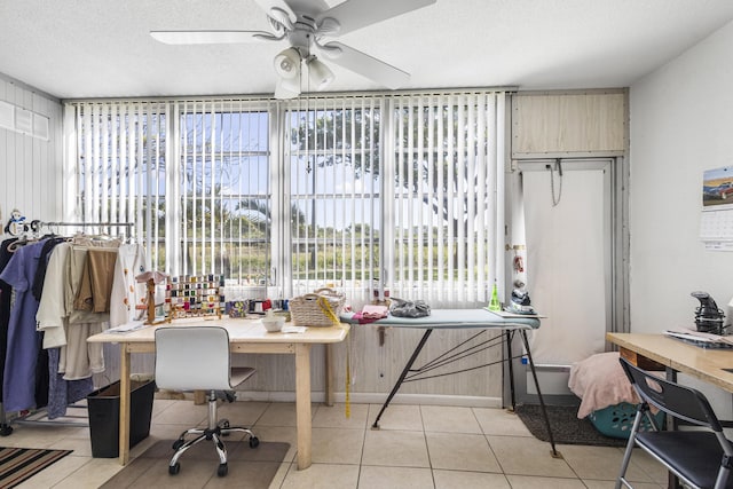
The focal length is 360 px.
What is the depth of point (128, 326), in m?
2.627
